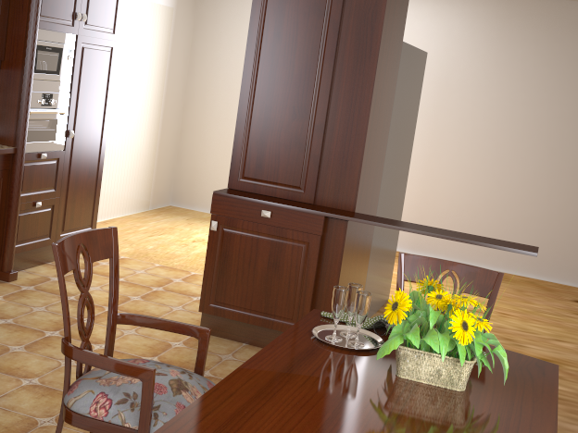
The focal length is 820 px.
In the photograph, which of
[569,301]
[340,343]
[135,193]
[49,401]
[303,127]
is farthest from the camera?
[135,193]

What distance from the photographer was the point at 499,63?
23.6 ft

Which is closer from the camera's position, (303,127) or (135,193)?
(303,127)

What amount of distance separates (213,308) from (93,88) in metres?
2.00

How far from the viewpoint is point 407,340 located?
2048 millimetres

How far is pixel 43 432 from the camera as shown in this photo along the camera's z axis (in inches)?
124

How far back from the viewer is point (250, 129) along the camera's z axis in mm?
4435

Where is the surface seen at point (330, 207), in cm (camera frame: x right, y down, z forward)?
(22, -5, 436)

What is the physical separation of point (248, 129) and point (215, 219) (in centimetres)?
53

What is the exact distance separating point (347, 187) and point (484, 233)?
345cm

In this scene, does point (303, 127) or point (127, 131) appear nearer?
point (303, 127)

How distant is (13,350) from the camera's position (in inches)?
154

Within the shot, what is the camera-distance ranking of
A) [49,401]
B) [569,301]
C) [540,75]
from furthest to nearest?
[540,75] → [569,301] → [49,401]

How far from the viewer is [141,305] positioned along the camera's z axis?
4879 mm

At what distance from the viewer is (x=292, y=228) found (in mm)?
4249

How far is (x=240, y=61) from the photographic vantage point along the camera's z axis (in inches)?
315

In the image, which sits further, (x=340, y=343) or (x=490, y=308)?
(x=490, y=308)

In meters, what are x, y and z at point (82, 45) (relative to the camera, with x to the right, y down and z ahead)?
(-1.36, -1.13, 5.36)

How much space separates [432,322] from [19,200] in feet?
11.6

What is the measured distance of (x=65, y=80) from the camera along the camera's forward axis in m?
5.26

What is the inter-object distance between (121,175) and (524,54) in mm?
3735

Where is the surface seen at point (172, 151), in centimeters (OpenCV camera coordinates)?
(-117, -66, 821)

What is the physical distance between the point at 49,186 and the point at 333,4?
2291 millimetres
